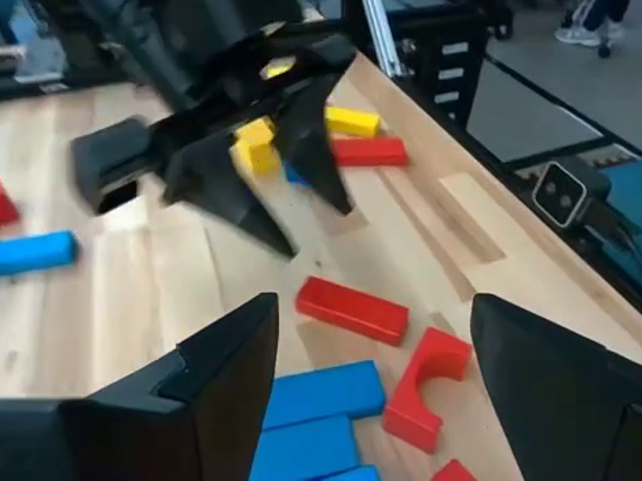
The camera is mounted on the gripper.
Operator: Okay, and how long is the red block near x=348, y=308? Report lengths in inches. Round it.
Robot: About 3 in, I think.
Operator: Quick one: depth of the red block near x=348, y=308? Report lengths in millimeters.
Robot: Close to 300 mm.
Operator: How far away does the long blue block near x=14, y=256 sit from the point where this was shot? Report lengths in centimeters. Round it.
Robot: Close to 33 cm.
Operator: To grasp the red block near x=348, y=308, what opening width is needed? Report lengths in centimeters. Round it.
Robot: About 3 cm across.
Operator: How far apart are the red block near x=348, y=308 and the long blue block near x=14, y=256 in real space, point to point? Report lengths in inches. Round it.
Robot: Just about 10 in.
